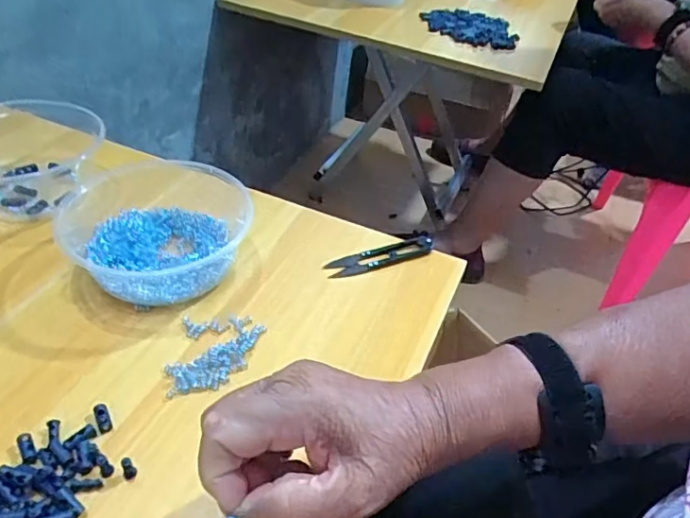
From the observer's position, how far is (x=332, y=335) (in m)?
0.43

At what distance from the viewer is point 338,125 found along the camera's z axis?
5.443 feet

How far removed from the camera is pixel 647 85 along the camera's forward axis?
103.3cm

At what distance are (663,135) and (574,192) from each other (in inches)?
18.11

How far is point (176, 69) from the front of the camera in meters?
0.94

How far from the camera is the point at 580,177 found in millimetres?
1534

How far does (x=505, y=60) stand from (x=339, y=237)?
0.56 metres

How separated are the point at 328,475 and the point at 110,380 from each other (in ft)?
0.65

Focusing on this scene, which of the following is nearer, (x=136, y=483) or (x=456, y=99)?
(x=136, y=483)

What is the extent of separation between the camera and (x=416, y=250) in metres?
0.50

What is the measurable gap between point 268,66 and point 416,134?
1.781 ft

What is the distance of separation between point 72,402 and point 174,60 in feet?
2.34

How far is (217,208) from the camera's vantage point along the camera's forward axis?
49.3cm

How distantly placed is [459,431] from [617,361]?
0.10m

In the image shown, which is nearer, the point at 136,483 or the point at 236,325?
the point at 136,483

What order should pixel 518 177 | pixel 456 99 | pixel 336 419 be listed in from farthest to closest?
pixel 456 99 > pixel 518 177 > pixel 336 419

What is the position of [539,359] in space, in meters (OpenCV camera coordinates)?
(0.110, 0.057, 0.300)

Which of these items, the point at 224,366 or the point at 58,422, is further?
the point at 224,366

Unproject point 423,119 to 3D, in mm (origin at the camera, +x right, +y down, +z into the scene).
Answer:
(228, -402, 1555)

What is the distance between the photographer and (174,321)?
1.388 ft

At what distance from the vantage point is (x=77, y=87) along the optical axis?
2.500ft

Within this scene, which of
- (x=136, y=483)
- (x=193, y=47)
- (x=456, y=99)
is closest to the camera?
(x=136, y=483)

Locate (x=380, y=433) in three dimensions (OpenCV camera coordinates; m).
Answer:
(0.017, 0.083, 0.259)
